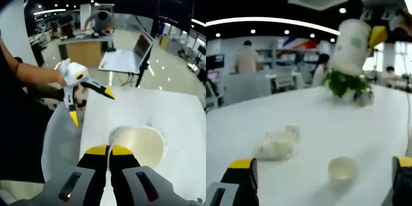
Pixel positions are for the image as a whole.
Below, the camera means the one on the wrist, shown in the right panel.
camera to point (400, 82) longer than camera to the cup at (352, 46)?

Yes.

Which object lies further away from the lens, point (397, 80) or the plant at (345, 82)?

The farther one is point (397, 80).

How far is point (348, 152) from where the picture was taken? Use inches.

Roughly 15.9 in from the viewpoint.

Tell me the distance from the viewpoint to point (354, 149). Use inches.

The depth is 16.3 in.

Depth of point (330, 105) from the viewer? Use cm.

Approximately 90.3 cm.

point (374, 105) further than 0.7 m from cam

Yes.

